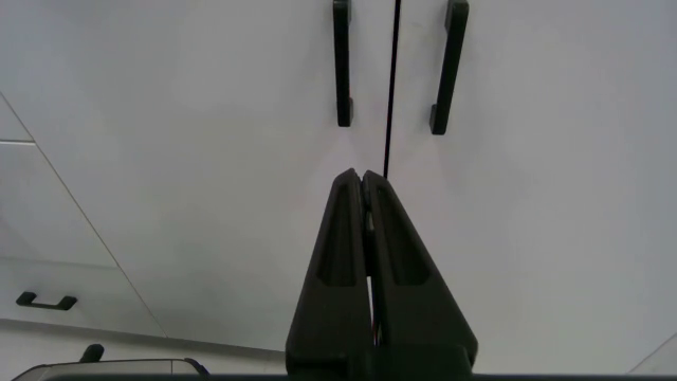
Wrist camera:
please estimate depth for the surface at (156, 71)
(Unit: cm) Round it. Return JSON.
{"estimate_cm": 29}
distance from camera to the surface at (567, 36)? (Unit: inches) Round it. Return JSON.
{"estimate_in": 9}
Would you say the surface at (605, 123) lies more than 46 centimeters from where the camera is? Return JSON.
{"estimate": false}
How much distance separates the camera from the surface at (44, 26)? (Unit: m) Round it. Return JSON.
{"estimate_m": 0.27}
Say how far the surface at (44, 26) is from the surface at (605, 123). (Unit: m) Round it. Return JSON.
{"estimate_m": 0.45}
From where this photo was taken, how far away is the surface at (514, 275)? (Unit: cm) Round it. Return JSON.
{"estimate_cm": 40}
